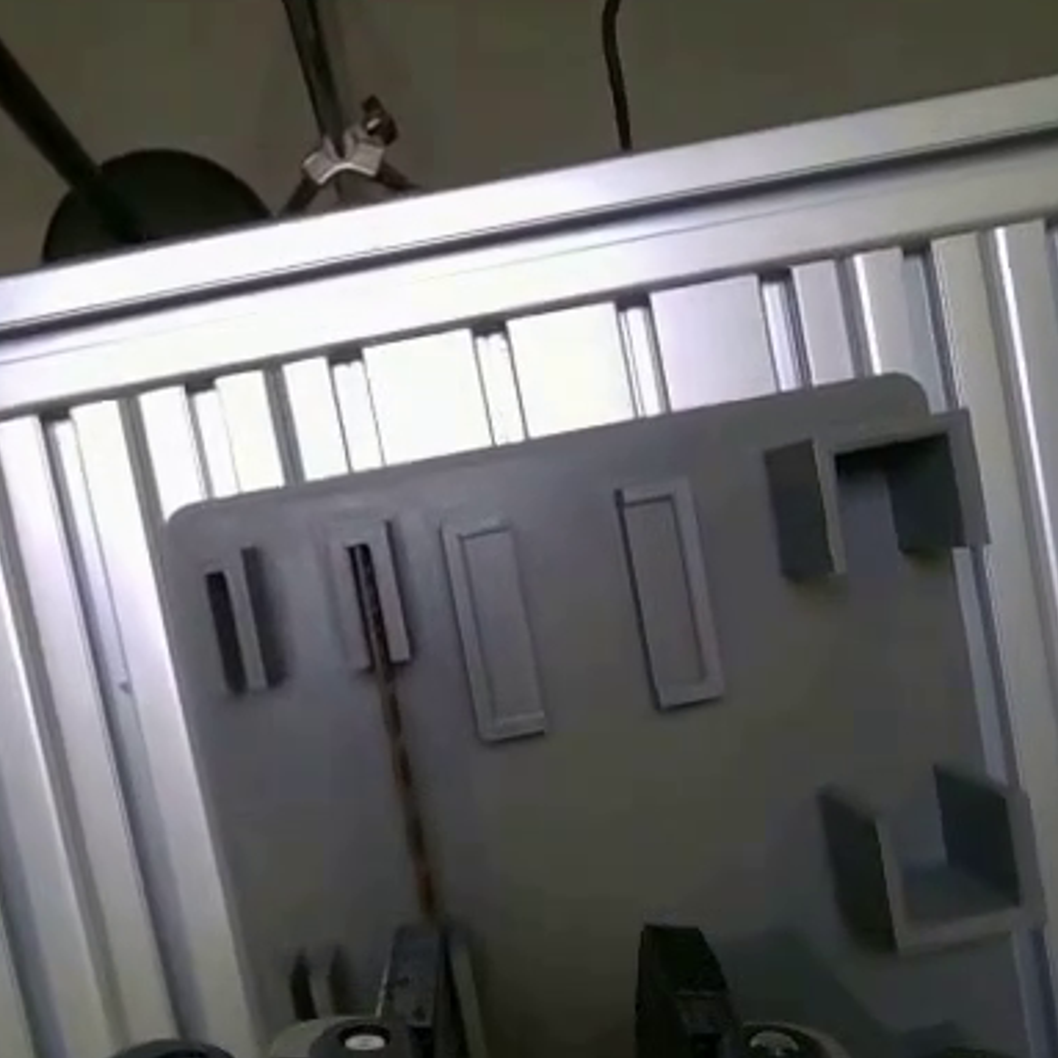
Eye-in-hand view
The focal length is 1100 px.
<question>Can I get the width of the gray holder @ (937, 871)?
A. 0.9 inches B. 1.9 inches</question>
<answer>B</answer>
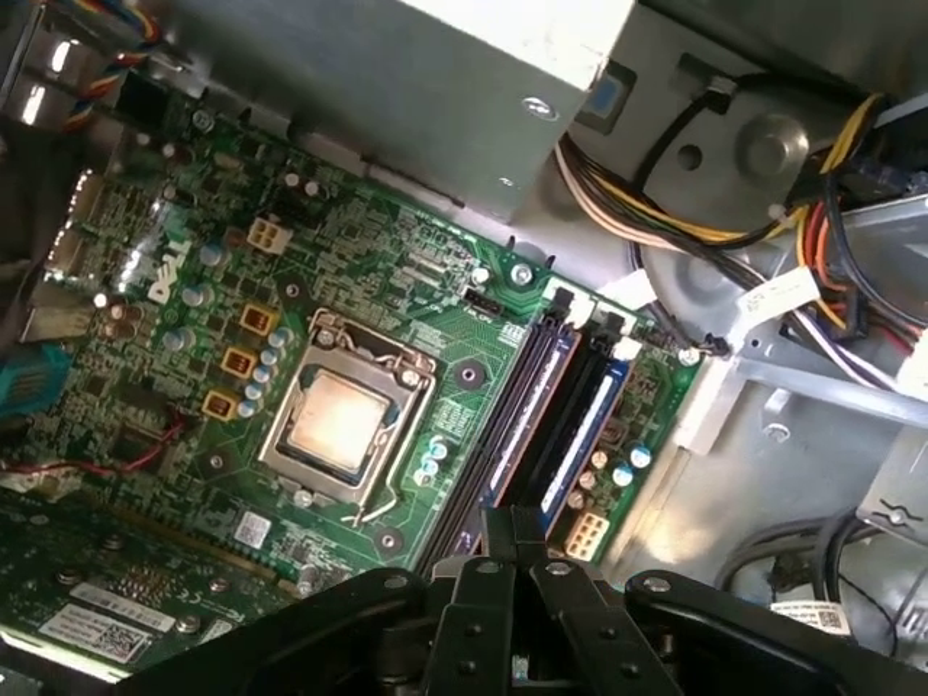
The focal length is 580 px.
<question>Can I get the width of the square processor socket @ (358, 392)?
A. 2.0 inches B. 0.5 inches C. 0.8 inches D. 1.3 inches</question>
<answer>A</answer>
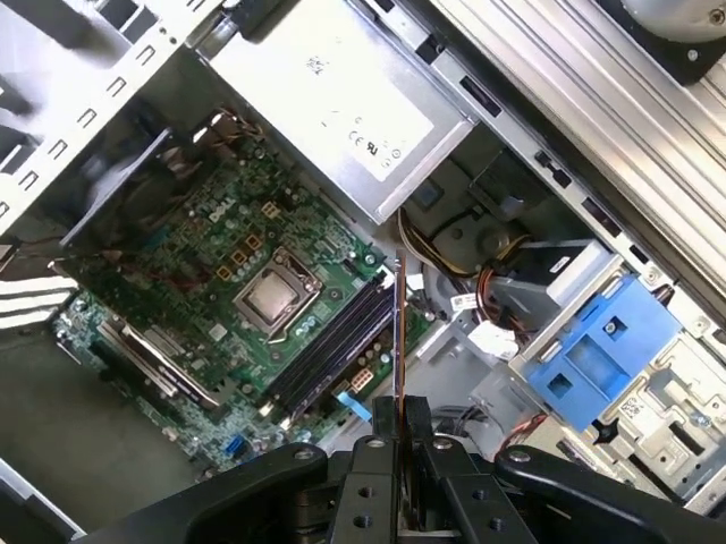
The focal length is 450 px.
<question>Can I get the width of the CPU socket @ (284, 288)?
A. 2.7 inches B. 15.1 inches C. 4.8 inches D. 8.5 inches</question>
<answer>A</answer>
